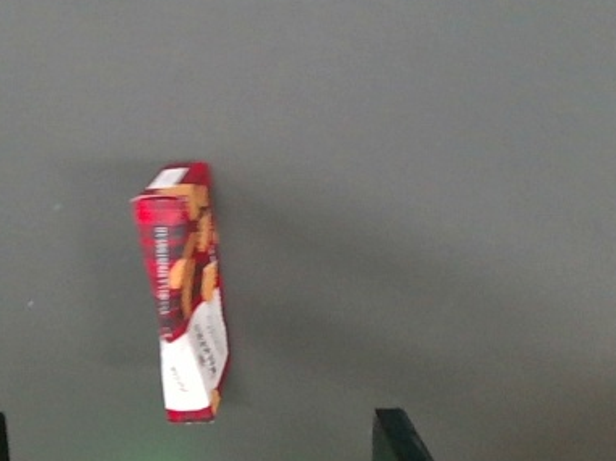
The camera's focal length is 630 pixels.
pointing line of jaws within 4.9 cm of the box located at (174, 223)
Yep.
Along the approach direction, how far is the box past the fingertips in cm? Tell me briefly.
32.8 cm or so.
